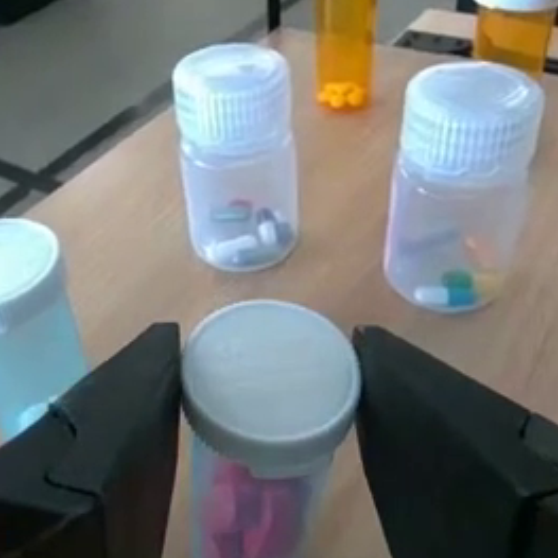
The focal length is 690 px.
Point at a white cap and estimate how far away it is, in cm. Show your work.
Location: (268, 357)
Endpoints: (247, 462), (290, 305)
Span in the image = √((290 - 247)² + (462 - 305)²) = 163 px
Actual span ≈ 2.5 cm
Distance from the camera = focal length · actual span / span in the image = 690 · 2.5 / 163 = 10.6 cm
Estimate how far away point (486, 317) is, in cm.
18.6
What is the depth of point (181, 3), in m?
2.894
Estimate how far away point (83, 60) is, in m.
2.561
